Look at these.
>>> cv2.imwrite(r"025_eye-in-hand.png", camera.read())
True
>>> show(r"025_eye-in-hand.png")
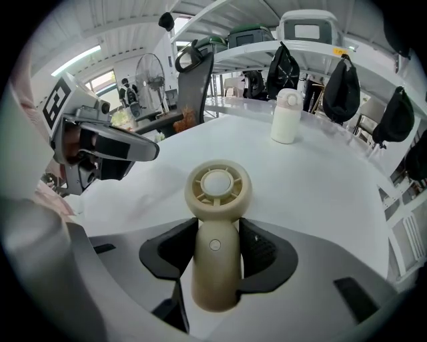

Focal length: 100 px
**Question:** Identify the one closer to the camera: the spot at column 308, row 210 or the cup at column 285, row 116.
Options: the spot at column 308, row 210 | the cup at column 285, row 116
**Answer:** the spot at column 308, row 210

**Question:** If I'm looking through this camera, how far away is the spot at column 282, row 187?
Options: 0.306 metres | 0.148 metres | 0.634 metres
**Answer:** 0.148 metres

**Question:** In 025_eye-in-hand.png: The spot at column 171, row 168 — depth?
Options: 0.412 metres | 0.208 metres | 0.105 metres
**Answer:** 0.208 metres

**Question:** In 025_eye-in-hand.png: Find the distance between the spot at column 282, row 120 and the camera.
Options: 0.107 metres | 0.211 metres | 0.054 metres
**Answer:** 0.211 metres

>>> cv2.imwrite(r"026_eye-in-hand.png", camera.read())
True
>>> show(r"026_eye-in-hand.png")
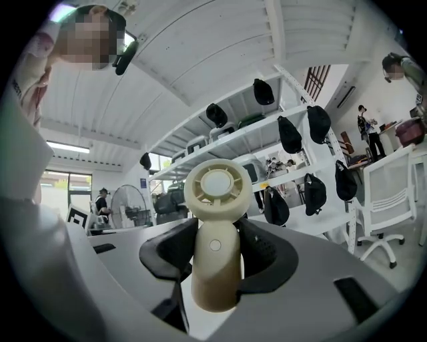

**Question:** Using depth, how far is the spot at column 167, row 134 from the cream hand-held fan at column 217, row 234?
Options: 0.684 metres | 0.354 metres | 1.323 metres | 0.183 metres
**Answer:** 1.323 metres

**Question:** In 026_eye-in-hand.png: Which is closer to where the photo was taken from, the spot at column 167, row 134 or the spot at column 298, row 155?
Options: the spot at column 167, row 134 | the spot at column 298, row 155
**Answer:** the spot at column 167, row 134

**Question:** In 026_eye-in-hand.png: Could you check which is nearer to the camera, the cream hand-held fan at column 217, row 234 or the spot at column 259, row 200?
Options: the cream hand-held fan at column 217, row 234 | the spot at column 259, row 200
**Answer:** the cream hand-held fan at column 217, row 234

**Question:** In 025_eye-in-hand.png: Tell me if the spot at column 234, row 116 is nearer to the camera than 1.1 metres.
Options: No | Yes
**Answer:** Yes

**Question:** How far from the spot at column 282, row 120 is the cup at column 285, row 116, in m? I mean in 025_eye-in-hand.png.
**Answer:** 0.014 metres

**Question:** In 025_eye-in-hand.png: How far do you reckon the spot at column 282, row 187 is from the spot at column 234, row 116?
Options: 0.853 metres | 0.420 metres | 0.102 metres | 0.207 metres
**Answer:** 0.420 metres

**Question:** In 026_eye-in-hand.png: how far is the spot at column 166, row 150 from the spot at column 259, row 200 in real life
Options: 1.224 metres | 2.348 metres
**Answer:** 2.348 metres

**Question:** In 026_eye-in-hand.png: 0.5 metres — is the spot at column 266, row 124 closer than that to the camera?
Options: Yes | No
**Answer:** No

